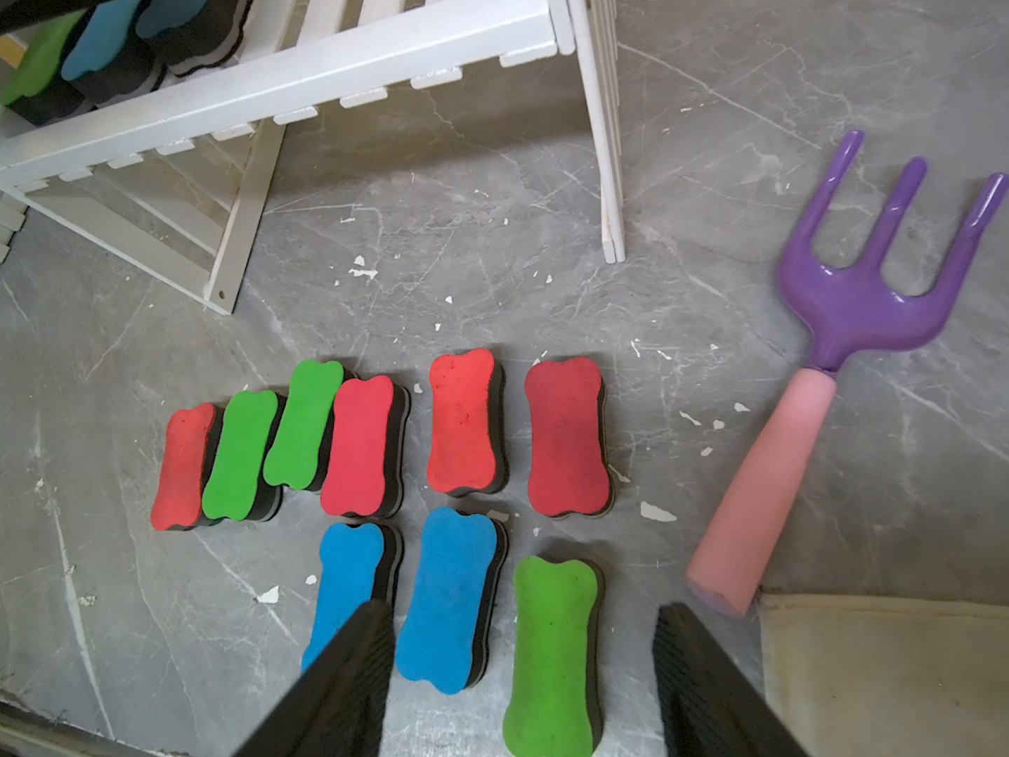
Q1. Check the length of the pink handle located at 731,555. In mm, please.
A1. about 104mm

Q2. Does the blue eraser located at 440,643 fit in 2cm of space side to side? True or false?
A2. false

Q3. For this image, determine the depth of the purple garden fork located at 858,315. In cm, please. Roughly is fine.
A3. about 22cm

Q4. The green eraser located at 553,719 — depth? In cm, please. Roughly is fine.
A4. about 19cm

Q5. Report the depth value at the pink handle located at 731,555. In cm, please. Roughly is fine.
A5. about 19cm

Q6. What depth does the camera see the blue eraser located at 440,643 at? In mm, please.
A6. about 213mm

